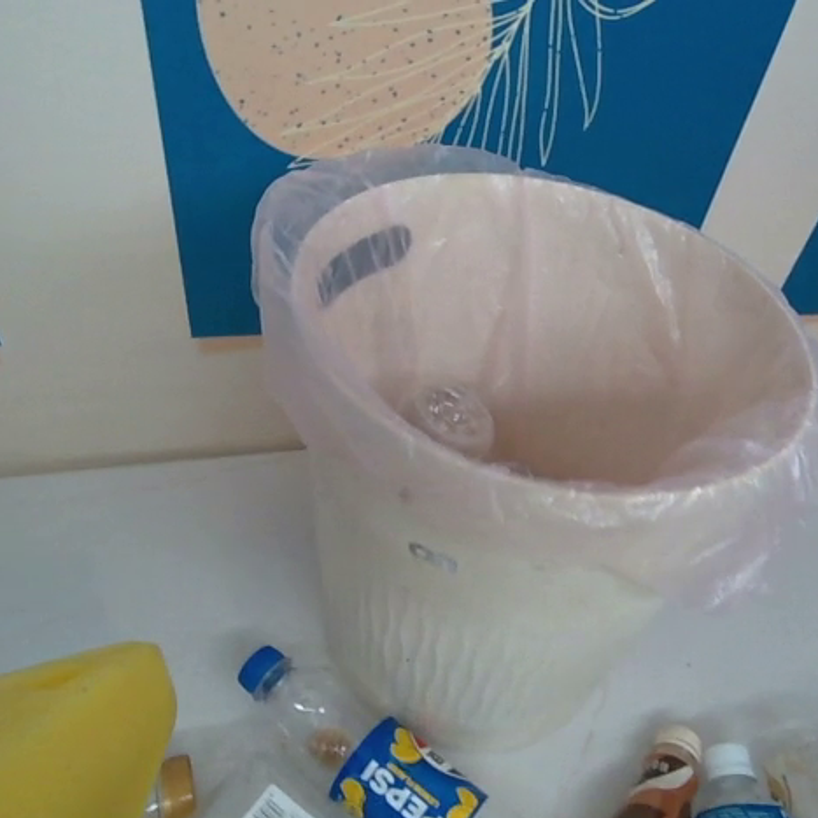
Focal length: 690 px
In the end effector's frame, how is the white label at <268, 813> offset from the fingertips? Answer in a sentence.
It's 5 inches left, 11 inches down and 7 inches forward.
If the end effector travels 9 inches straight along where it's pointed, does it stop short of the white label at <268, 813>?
no
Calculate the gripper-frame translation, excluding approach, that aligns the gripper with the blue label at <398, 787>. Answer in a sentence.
Go 2 inches left and 11 inches down.
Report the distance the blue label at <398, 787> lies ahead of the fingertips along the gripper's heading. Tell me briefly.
7 inches from the fingertips.
